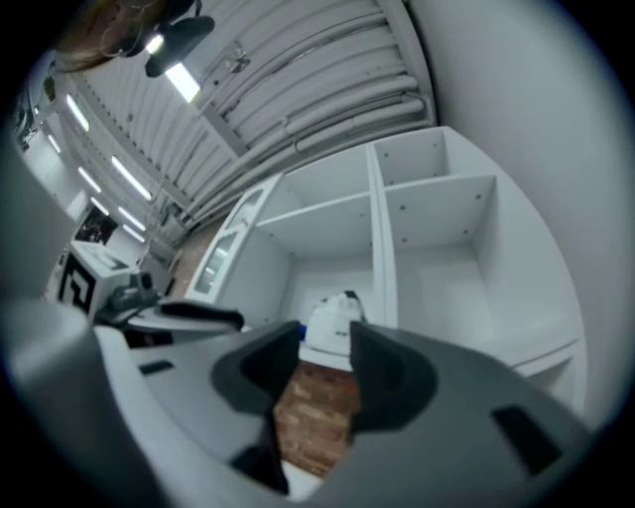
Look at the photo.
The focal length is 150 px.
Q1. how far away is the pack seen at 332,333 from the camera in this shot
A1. 19.1 cm

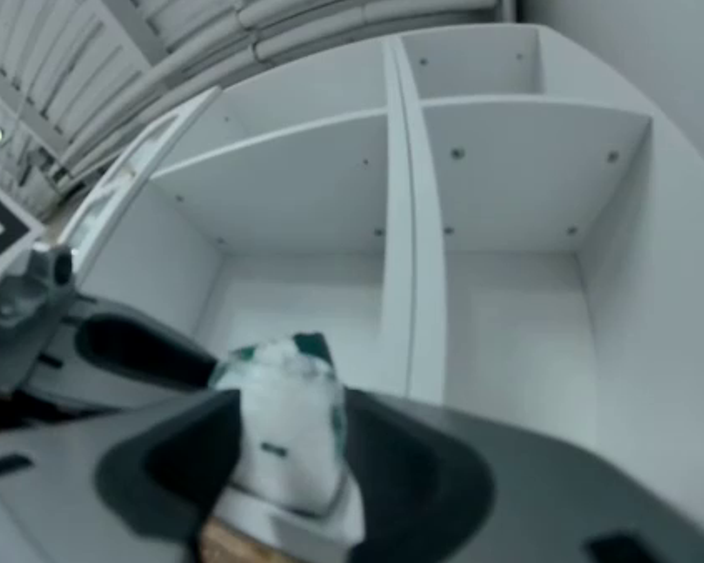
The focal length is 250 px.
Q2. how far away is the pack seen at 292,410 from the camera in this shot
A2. 11.8 cm

